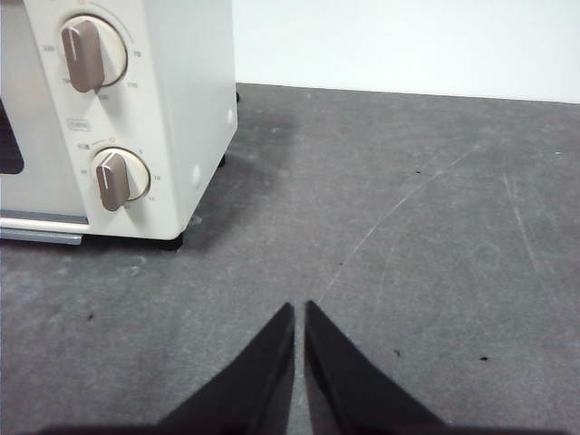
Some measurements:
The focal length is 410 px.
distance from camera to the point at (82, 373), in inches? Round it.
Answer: about 9 in
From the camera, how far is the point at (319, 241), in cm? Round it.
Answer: about 34 cm
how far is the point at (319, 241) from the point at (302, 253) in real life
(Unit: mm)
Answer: about 22 mm
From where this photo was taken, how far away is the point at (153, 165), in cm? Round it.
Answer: about 25 cm
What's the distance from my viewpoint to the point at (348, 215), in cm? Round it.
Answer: about 37 cm
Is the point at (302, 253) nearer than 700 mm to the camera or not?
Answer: yep
